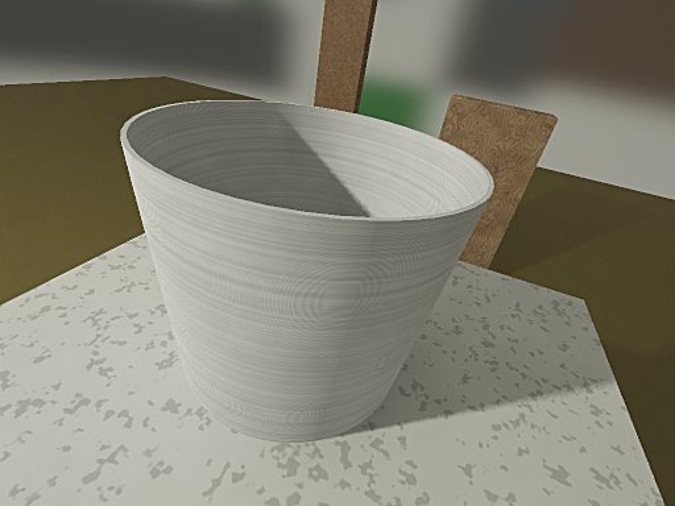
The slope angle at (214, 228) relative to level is 86°.
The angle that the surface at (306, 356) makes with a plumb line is 5°.
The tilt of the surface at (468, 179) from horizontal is 86°.
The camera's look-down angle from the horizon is 32°.
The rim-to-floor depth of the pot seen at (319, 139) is 18.2 centimeters.
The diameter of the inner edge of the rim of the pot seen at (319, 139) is 22.0 centimeters.
